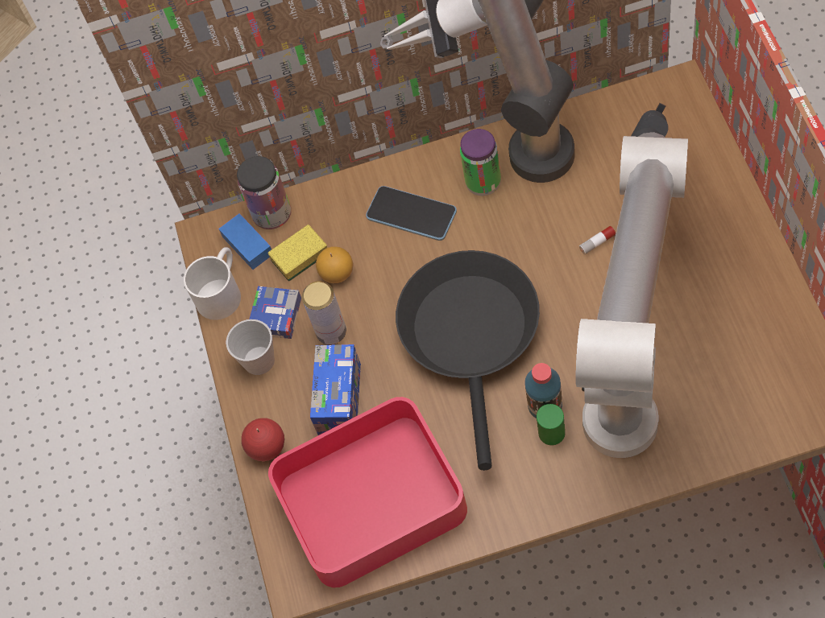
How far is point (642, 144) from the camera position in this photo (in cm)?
224.4

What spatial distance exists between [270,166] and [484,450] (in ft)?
2.058

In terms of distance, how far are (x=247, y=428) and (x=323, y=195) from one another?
1.610ft

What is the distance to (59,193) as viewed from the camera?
356.5cm

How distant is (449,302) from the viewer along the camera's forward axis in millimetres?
2486

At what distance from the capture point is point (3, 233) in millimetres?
3529

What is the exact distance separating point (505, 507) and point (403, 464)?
181mm

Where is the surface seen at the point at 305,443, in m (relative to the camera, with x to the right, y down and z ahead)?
(-0.169, 0.214, 2.320)

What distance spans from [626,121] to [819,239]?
0.477 metres

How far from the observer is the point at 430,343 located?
2.454 m

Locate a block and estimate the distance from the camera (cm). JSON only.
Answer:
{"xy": [246, 241], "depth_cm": 256.6}

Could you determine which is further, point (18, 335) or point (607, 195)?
point (18, 335)

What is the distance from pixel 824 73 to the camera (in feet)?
11.331

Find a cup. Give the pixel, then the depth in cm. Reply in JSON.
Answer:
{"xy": [251, 346], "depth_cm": 248.6}

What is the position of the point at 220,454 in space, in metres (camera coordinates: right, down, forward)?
(-0.417, 0.316, 3.180)

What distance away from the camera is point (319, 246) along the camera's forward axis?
8.341ft

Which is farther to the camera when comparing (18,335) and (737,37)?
(18,335)

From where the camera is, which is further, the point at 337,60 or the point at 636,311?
the point at 337,60

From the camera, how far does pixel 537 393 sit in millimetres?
2289
